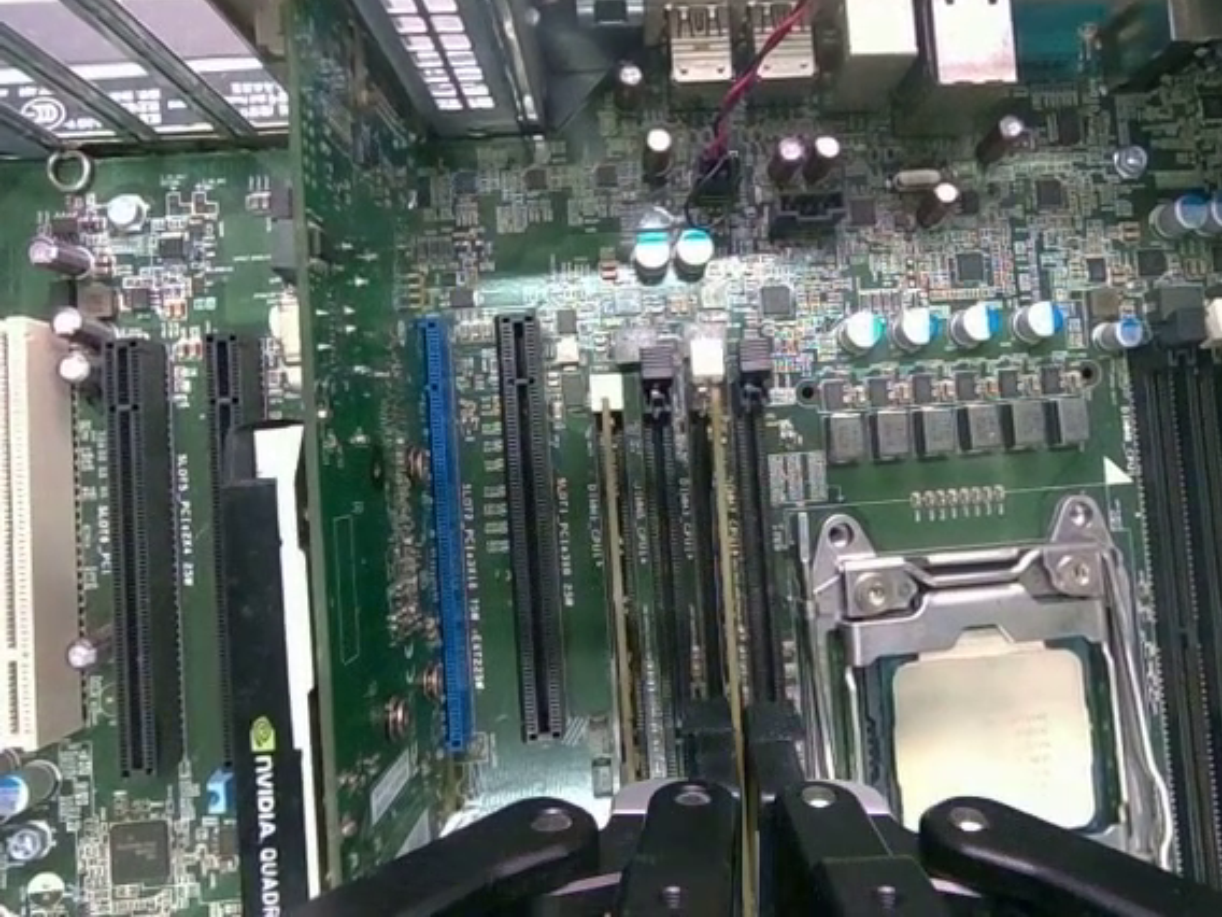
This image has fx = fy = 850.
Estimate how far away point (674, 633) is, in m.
0.185
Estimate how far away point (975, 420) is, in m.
0.189
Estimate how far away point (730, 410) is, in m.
0.186
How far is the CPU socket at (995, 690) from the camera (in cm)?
19.2
